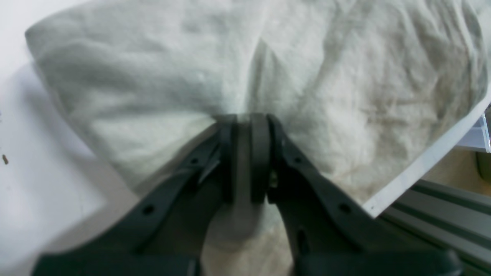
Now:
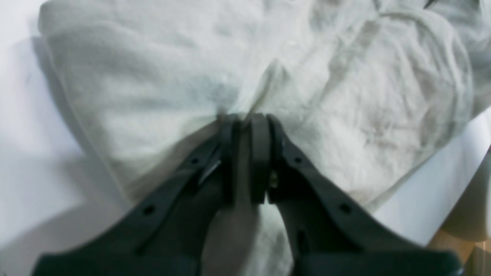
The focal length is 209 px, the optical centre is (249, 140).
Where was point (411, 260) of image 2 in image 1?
on the gripper
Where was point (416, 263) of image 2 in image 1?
on the gripper
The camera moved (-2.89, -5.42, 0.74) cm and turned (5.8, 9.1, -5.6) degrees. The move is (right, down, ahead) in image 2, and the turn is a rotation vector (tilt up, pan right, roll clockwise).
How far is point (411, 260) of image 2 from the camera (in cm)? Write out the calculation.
Same point in image 1: it moves with the camera, so can't triangulate
Depth by eye ≈ 4.1 cm
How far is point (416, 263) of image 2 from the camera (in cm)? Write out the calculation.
Same point in image 1: it moves with the camera, so can't triangulate
Depth by eye ≈ 4.1 cm
